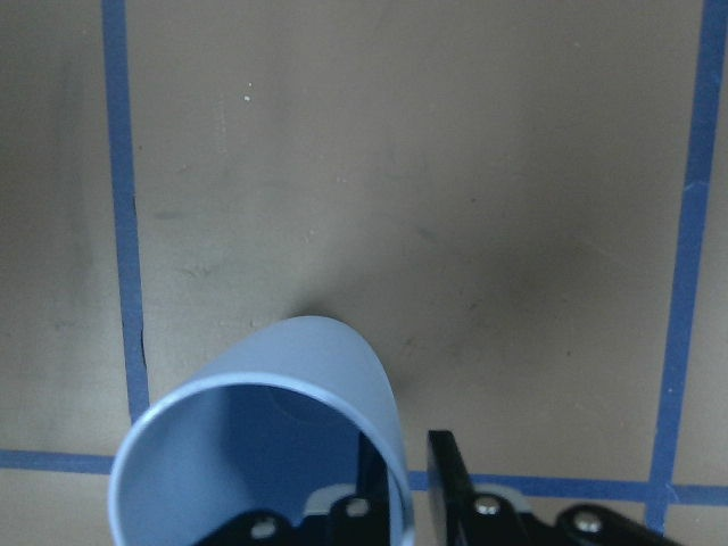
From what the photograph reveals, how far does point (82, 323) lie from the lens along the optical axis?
237 mm

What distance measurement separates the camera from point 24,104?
22.0 centimetres

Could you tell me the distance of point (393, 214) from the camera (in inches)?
8.62

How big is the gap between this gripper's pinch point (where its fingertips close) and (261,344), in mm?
58

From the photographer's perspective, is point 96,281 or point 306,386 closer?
point 306,386

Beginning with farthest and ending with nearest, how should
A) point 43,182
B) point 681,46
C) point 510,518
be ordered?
point 43,182, point 681,46, point 510,518

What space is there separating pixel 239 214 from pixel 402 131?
0.249 ft

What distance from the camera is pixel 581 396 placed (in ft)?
0.747

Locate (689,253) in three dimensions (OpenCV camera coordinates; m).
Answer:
(0.131, -0.009, 0.213)

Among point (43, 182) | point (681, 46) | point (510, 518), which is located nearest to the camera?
point (510, 518)

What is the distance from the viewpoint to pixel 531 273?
0.720 feet

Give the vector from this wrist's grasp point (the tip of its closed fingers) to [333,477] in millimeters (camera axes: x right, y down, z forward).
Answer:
(-25, 21, 45)

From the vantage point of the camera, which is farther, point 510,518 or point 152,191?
point 152,191

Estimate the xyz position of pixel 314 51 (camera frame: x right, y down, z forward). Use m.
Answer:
(-0.020, -0.088, 0.209)

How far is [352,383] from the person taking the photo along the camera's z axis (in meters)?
0.144

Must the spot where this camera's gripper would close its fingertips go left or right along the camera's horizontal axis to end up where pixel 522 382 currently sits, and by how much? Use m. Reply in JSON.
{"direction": "right", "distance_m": 0.056}

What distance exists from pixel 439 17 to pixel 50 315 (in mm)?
210

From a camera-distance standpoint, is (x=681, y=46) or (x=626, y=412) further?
(x=626, y=412)

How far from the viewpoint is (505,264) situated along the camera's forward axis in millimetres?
220

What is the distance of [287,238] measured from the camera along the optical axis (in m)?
0.224

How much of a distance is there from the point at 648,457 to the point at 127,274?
0.242 m

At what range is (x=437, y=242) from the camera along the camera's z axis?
220 mm

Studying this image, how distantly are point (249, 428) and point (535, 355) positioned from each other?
0.122 meters

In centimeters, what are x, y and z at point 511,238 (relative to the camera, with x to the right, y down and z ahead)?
(6.0, -1.5, 21.7)

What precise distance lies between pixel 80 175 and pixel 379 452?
17.8 cm

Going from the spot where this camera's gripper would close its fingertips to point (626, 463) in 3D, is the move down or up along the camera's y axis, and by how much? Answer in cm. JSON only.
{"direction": "down", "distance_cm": 2.5}

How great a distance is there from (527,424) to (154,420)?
6.22 inches
